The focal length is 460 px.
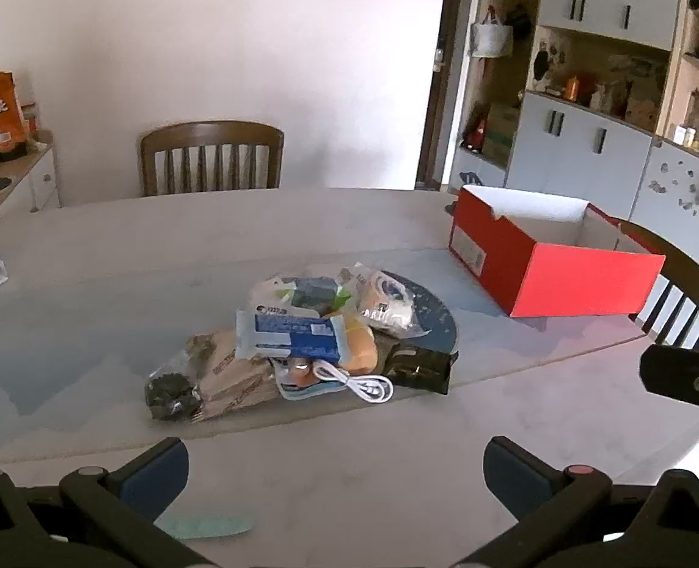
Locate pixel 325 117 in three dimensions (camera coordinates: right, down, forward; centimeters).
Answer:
(-7.7, -57.1, 150.0)

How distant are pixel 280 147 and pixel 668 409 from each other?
1273 millimetres

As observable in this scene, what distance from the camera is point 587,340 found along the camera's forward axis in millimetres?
546

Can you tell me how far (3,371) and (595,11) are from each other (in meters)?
2.84

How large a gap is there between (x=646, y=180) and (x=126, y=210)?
7.392 ft

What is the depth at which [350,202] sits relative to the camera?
856mm

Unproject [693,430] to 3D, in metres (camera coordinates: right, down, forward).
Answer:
(0.409, 0.159, 0.407)

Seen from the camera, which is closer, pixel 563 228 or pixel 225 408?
pixel 225 408

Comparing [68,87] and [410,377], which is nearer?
[410,377]

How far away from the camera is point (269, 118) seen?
1426mm

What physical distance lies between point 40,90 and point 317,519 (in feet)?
4.64

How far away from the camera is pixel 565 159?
7.909 feet

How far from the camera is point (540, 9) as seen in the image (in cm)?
230.4

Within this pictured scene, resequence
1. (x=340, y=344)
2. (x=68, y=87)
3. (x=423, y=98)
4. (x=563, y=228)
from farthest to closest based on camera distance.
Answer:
(x=423, y=98) > (x=68, y=87) > (x=563, y=228) > (x=340, y=344)

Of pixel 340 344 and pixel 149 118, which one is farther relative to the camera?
pixel 149 118

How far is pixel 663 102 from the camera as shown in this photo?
1745 millimetres

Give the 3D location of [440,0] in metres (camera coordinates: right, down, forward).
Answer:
(0.329, -1.028, 1.404)

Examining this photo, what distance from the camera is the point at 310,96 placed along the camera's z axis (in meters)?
1.44

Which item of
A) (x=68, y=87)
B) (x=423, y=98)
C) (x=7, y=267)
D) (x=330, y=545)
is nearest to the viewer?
(x=330, y=545)

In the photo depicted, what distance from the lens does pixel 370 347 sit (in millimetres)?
418

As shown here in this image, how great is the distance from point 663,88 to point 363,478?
7.811 feet

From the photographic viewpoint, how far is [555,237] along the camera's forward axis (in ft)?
2.54

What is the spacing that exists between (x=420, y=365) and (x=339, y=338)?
0.08 m
